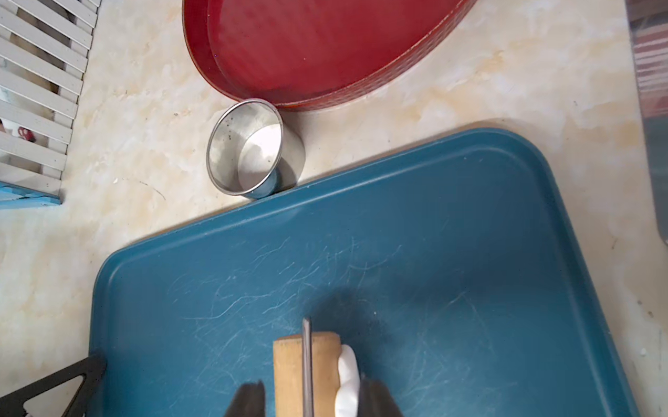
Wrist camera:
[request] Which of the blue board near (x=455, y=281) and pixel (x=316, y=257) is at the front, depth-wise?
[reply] The blue board near (x=455, y=281).
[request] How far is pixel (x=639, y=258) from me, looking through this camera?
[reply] About 0.184 m.
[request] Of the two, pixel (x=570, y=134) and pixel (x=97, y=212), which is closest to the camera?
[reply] Pixel (x=570, y=134).
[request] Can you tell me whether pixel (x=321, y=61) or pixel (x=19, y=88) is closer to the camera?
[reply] Pixel (x=321, y=61).
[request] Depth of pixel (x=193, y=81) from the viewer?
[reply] About 0.343 m.
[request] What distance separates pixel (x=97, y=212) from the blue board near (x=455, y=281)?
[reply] About 0.362 m.
